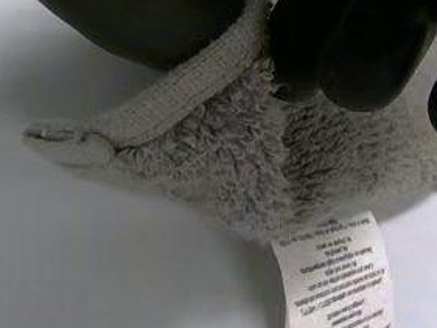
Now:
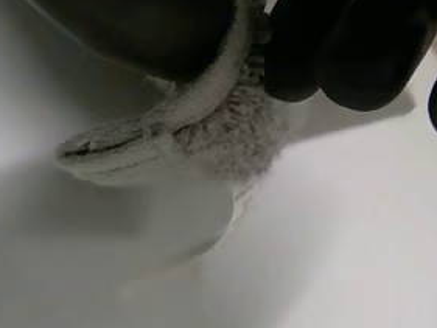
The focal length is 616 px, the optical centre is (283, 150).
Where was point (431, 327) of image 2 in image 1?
out of view
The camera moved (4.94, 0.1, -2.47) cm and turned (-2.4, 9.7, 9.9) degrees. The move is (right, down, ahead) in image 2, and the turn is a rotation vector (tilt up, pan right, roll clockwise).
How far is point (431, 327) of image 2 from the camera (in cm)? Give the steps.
Match in image 1: out of view, so can't triangulate
Depth by eye ≈ 30.0 cm
